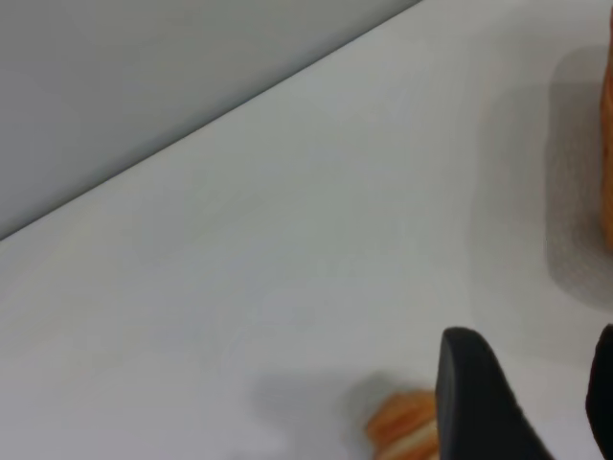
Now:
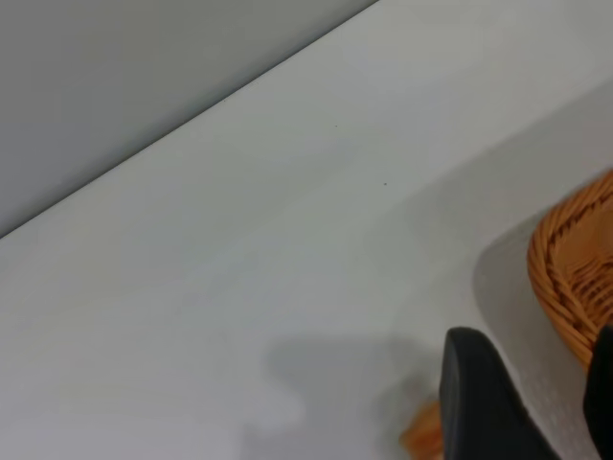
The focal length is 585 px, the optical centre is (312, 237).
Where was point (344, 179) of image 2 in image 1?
[331, 192]
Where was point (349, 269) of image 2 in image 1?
[330, 274]
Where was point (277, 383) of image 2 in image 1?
[257, 373]
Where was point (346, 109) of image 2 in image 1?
[337, 130]
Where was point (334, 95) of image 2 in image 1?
[328, 116]
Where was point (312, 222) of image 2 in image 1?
[300, 229]
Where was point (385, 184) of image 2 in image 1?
[368, 199]
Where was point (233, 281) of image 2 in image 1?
[224, 278]
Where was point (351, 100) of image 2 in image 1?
[343, 122]
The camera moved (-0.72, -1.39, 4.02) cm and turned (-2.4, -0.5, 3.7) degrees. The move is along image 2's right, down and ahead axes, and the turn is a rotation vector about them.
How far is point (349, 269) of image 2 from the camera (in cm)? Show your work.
Same point in image 1: (330, 274)
Lens distortion: small
With the camera's turn undone = (330, 274) rotated by (2.4, 0.5, -3.7) degrees = (337, 248)
Disparity in y = 248 - 269 = -21 px
Pixels from centre = 248 - 237 = 11 px
Depth = (focal length * move down - pixels from centre * move ahead) / disparity = (585 * (-1.39) - 11 * 4.02) / (-21) = (-813.15 - 44.22) / (-21) = -857.37 / (-21) = 40.8 cm
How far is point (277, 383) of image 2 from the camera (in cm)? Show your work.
Same point in image 1: (257, 373)
Lens distortion: small
With the camera's turn undone = (257, 373) rotated by (2.4, 0.5, -3.7) degrees = (271, 350)
Disparity in y = 350 - 383 = -33 px
Pixels from centre = 350 - 237 = 113 px
Depth = (focal length * move down - pixels from centre * move ahead) / disparity = (585 * (-1.39) - 113 * 4.02) / (-33) = (-813.15 - 454.26) / (-33) = -1267.41 / (-33) = 38.4 cm
